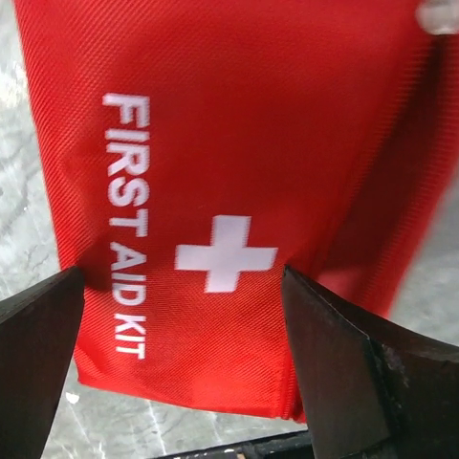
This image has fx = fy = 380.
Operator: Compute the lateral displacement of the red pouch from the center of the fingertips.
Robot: About 16 mm to the right.
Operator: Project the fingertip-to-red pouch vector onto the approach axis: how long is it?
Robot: The red pouch is 17 mm ahead.
